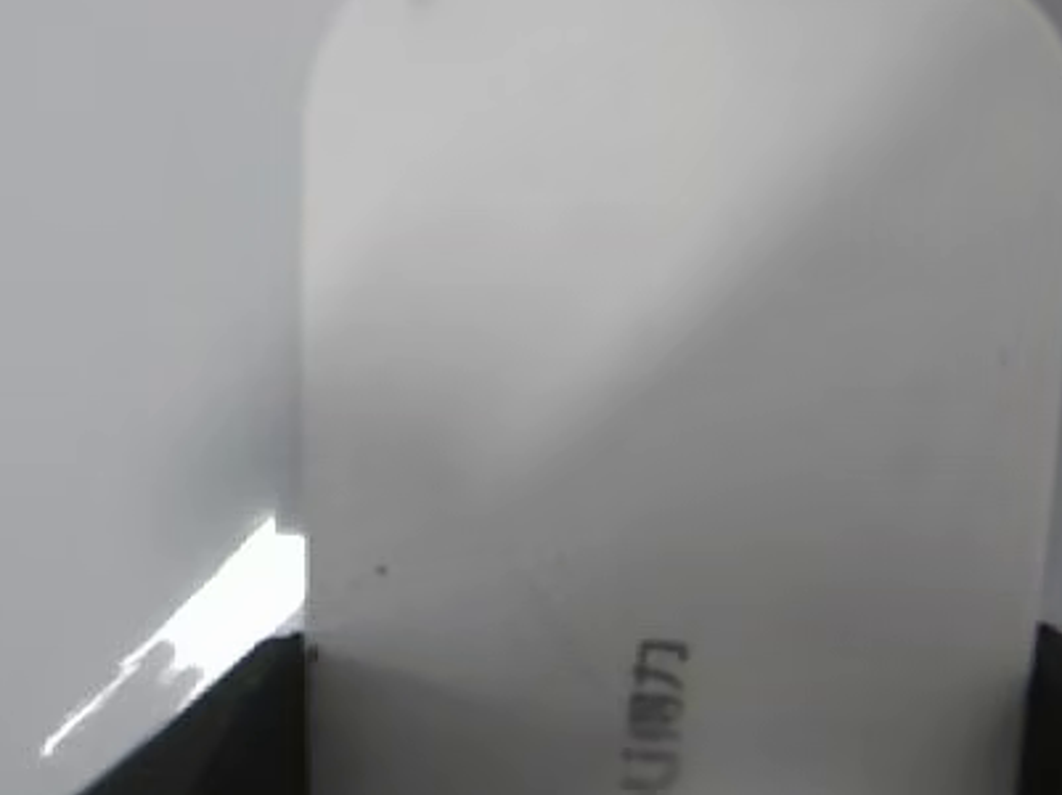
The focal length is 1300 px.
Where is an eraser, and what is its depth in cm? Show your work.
Location: (684, 388)
Edge pixels: (304, 529), (1043, 532)
Span in pixels = √((1043 - 304)² + (532 - 529)²) = 739 px
Physical span ≈ 6.3 cm
Distance = focal length × physical span / span in pixels = 1300 × 6.3 / 739 = 11.1 cm
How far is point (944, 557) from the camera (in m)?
0.111
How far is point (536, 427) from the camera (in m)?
0.110
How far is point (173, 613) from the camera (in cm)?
15.5
